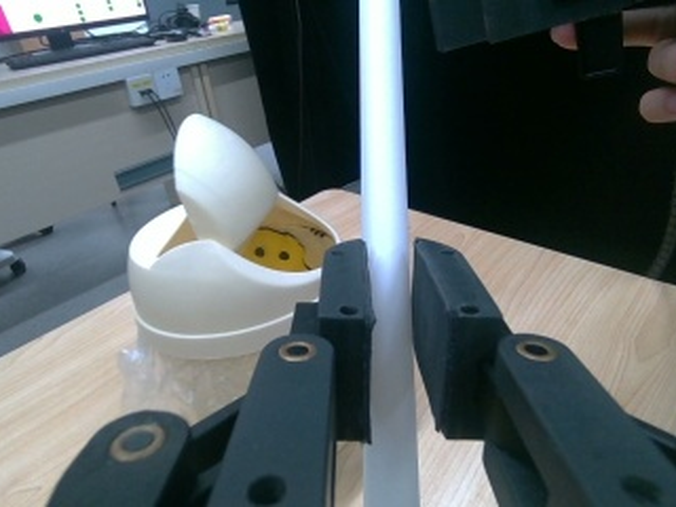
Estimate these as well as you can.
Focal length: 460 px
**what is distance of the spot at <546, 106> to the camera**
77.0 cm

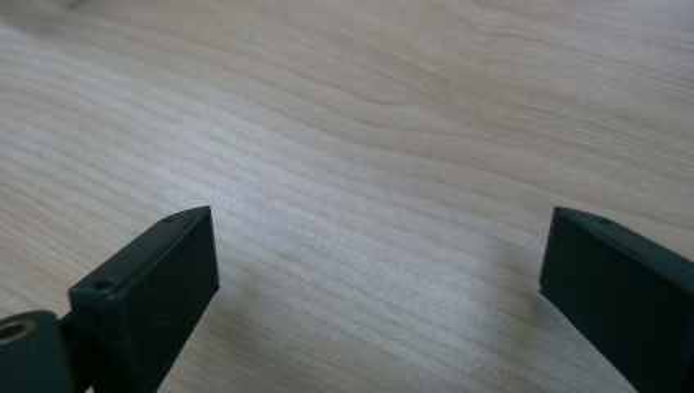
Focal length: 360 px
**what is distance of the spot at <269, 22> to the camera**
14.8 cm

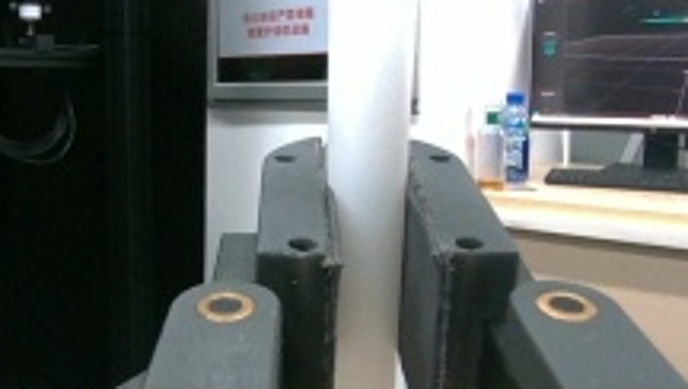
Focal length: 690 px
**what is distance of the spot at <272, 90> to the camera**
172.7 cm

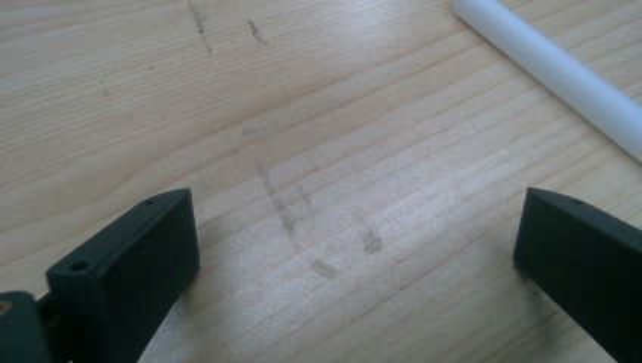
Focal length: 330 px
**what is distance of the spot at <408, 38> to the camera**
14.2 cm

